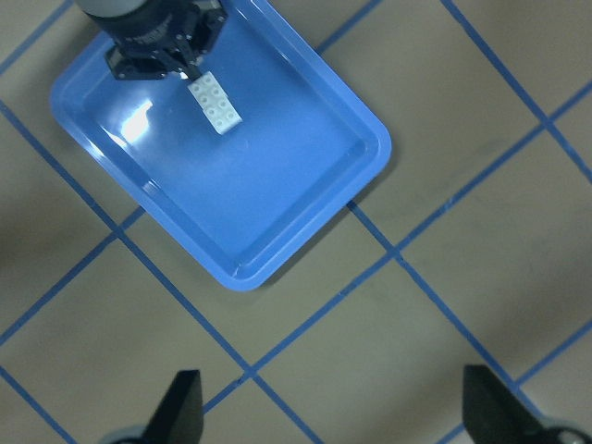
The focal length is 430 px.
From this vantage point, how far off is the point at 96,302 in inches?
Somewhere near 21.7 inches.
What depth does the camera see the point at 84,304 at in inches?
21.7 inches.
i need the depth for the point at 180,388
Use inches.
Roughly 5.2 inches from the viewpoint.
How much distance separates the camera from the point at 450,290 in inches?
Roughly 21.3 inches from the viewpoint.
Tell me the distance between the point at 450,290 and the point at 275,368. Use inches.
Roughly 9.6 inches in a straight line.
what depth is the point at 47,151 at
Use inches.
Approximately 20.9 inches.
